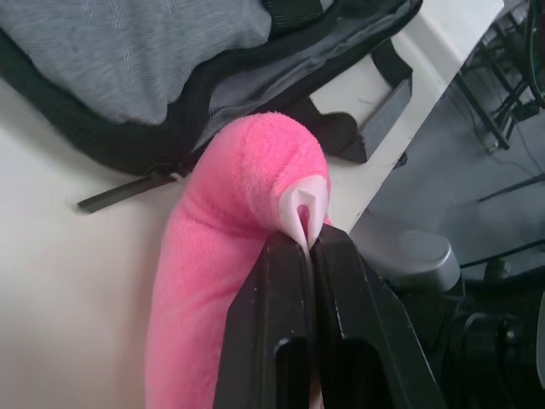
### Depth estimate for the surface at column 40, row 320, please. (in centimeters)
9.8

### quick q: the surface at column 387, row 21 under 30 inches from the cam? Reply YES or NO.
YES.

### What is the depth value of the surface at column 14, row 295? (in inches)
3.8

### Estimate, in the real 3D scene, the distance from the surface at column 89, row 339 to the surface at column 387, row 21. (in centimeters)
30.6

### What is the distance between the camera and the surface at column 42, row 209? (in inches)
4.3

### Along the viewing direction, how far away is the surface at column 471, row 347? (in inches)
12.3

